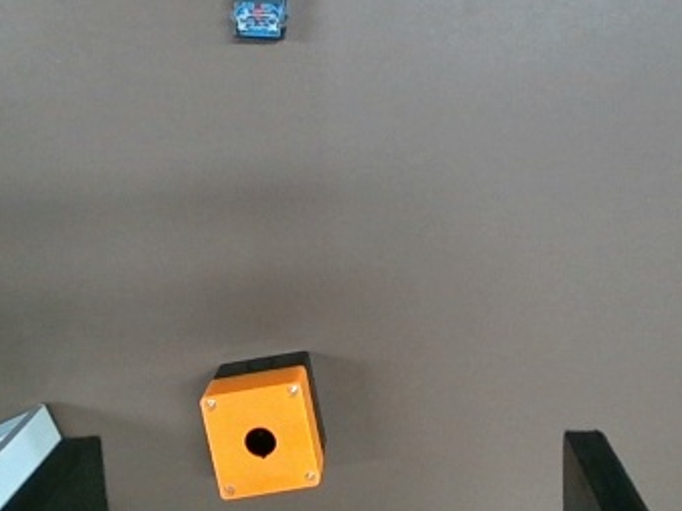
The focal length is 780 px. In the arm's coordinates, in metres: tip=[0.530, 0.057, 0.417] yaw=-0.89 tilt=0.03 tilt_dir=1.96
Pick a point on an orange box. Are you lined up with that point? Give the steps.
Orange box: at (263, 421)
Where the gripper would land: (383, 181)
Gap right in the image: about -0.085 m
Gap up in the image: about -0.161 m
Image right, in the arm's axes = (cos(yaw), sin(yaw)) = (cos(-0.89), sin(-0.89)) = (0.629, -0.777)
Image up, in the arm's axes = (-sin(yaw), cos(yaw)) = (0.777, 0.629)
Move = gap right * image right + gap up * image up = -0.085 * (0.629, -0.777) + (-0.161) * (0.777, 0.629) = (-0.179, -0.035) m
Goal = tip + move = (0.530, 0.057) + (-0.179, -0.035) = (0.351, 0.022) m
Distance to move = sqrt((-0.179)^2 + (-0.035)^2) = 0.182 m
Lined up (within 0.02 m)? 0.182 >= 0.02, so no
